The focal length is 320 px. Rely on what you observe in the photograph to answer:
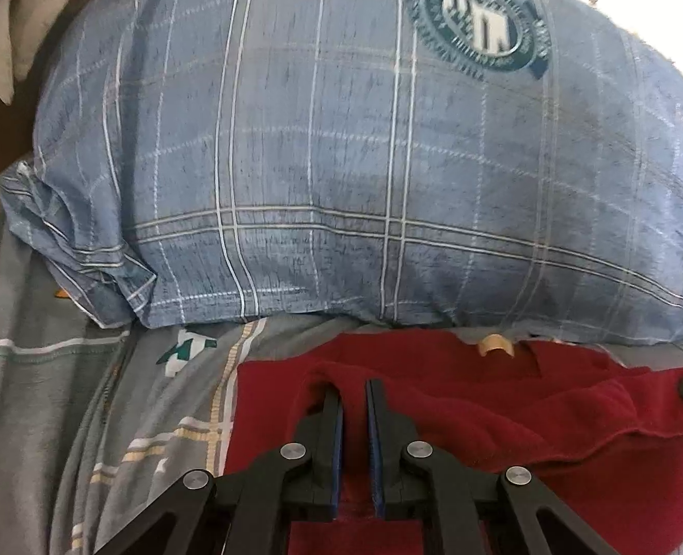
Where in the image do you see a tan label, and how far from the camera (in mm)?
[494,344], 287 mm

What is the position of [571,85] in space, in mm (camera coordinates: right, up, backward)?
(240, 212, -236)

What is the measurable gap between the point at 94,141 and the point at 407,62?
303 millimetres

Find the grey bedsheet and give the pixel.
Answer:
(40,419)

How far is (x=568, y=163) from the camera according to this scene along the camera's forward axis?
266mm

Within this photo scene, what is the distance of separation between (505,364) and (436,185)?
181 mm

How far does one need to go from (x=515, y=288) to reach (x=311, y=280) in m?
0.213

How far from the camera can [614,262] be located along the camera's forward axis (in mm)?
291

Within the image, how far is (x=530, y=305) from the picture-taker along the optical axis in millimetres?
321

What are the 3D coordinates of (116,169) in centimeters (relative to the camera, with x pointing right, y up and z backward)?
(-20.9, 10.5, -24.0)

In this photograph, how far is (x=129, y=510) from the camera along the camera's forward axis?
5.61 inches

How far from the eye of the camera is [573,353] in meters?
0.289

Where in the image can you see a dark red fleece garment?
(530, 419)

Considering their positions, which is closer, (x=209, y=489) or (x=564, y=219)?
(x=209, y=489)

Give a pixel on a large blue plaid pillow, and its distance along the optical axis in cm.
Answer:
[375, 161], 27.1 cm

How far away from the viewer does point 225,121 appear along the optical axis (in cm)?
25.6

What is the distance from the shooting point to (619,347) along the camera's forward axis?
1.024ft

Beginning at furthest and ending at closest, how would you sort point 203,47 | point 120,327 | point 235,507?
point 120,327
point 203,47
point 235,507

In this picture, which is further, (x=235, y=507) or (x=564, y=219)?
(x=564, y=219)

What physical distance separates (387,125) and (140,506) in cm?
35.3

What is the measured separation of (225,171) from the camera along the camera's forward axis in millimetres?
265
